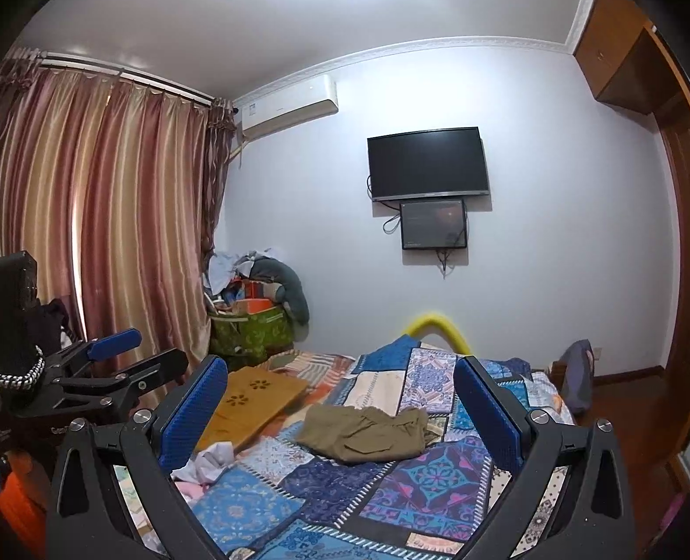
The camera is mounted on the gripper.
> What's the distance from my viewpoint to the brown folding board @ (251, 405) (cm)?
The brown folding board @ (251, 405) sits about 80.3 centimeters away.
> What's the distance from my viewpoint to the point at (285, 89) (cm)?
The point at (285, 89) sits about 172.8 centimeters away.
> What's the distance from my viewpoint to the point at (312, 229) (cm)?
The point at (312, 229) sits about 191.0 centimeters away.
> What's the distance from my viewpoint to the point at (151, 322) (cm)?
The point at (151, 322) sits about 140.3 centimeters away.
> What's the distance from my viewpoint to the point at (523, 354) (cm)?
The point at (523, 354) sits about 141.8 centimeters away.
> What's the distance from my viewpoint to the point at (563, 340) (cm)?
The point at (563, 340) sits about 129.8 centimeters away.
